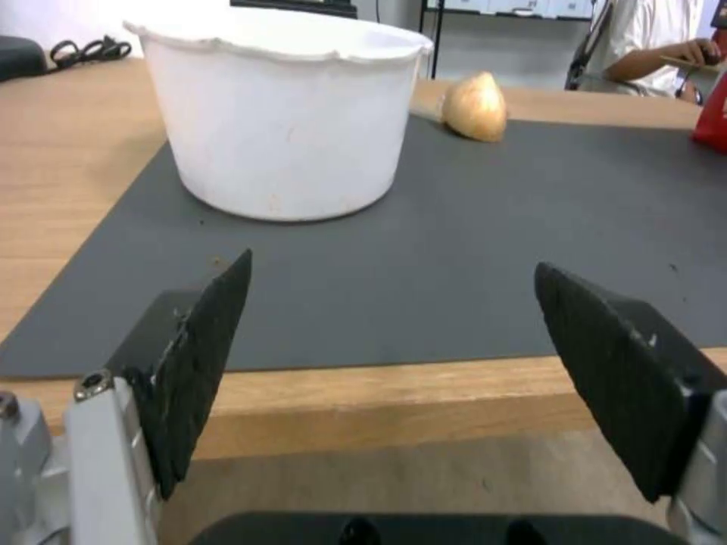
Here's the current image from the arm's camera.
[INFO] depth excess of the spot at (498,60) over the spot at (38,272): 2781mm.
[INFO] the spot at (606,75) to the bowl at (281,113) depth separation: 1619mm.
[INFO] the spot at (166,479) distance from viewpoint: 81mm.
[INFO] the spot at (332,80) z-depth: 240mm.
